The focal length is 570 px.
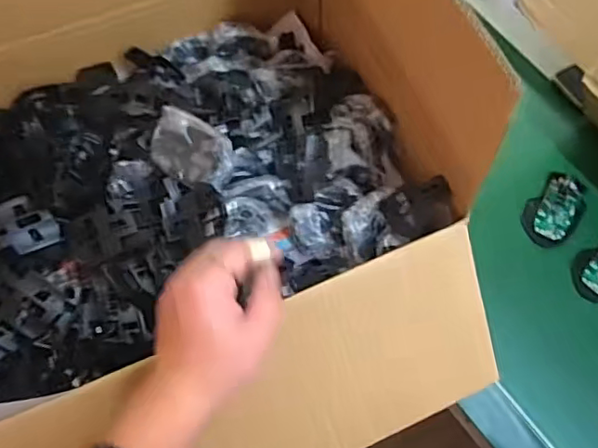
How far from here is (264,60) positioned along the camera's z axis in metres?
0.686

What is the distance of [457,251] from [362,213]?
0.326 ft

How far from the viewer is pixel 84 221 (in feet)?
1.884

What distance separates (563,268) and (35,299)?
626 millimetres

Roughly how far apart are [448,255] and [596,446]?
0.343 m

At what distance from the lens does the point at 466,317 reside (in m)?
0.529

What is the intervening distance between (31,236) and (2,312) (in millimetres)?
77

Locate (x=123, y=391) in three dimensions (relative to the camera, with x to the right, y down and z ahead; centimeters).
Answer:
(-13.1, 12.9, 42.7)

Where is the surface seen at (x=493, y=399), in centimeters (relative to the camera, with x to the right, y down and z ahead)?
(23.4, 21.1, 64.1)

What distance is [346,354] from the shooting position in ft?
1.669

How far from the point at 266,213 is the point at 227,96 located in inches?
4.96

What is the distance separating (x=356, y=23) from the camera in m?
0.598

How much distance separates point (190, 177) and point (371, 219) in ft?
0.587

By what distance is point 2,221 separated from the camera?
561 millimetres

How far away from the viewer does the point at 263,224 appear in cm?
60.6

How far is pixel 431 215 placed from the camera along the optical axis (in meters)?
0.596

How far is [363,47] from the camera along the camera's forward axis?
0.604m

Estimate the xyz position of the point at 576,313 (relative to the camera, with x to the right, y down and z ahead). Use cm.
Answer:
(36.7, 11.9, 71.2)
